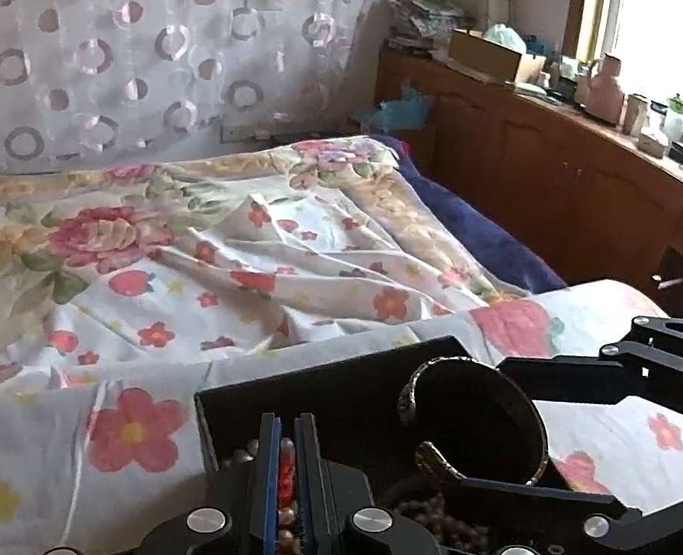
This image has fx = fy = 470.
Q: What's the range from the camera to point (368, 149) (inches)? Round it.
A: It's 51 in away.
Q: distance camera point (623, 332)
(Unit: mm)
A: Roughly 350 mm.
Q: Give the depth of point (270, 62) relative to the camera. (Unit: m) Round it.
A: The depth is 1.81 m.
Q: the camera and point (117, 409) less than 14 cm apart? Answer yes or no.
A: no
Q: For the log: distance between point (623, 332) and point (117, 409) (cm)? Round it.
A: My estimate is 39 cm.
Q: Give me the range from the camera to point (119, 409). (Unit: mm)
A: About 225 mm.
